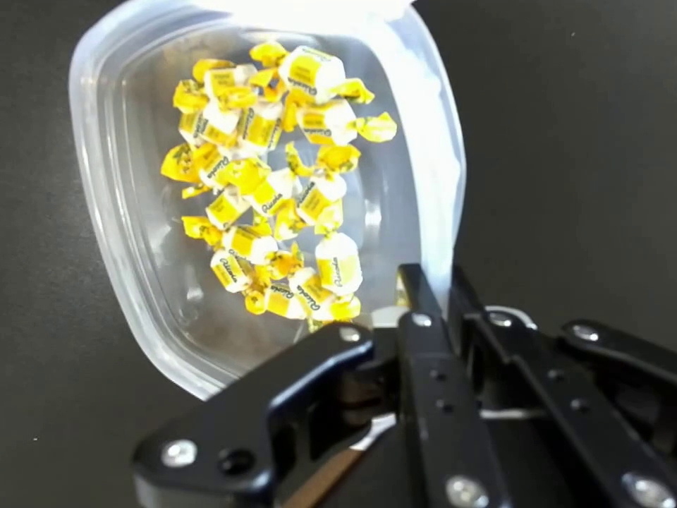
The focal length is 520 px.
| true distance the surface at (29, 81) to the surface at (22, 295) | 129 millimetres. |
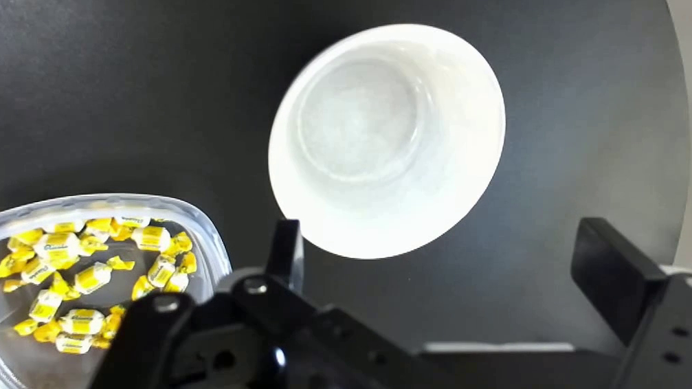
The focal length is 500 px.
| true distance the dark table at (146, 82) to the surface at (624, 245) | 311 millimetres. |
